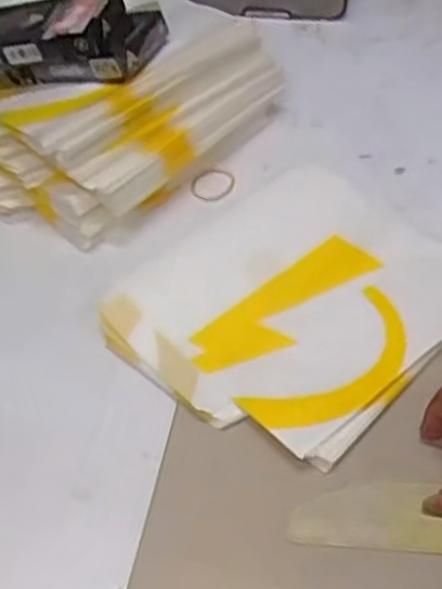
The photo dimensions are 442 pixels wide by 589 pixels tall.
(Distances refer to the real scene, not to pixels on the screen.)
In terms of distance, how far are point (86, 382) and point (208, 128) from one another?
0.21 metres

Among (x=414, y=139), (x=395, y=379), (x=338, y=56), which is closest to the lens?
(x=395, y=379)

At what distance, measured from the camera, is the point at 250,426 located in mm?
440

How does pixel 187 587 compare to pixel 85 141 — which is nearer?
pixel 187 587

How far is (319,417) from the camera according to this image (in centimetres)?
43.0

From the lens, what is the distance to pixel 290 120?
2.045ft

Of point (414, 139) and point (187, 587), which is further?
point (414, 139)

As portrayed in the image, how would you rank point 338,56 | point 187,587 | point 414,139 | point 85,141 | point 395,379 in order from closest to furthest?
1. point 187,587
2. point 395,379
3. point 85,141
4. point 414,139
5. point 338,56

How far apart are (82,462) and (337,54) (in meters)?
0.42

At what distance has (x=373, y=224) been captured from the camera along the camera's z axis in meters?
0.53

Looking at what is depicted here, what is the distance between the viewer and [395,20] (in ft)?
2.33

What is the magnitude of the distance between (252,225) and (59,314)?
0.14m

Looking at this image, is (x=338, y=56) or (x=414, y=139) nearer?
(x=414, y=139)

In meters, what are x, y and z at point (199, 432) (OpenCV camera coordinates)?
(-0.012, 0.082, 0.451)

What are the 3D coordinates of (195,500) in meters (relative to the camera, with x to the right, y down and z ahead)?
(-0.014, 0.115, 0.424)

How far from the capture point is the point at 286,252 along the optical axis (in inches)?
20.68

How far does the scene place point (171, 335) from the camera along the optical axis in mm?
490

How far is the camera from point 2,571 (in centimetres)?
41.8

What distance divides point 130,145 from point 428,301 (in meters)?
0.23

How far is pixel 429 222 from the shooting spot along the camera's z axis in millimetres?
526

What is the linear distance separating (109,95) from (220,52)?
0.09 m

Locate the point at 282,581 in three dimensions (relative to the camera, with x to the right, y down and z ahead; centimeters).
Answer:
(3.2, 15.0, 38.5)

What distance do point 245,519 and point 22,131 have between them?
0.951ft
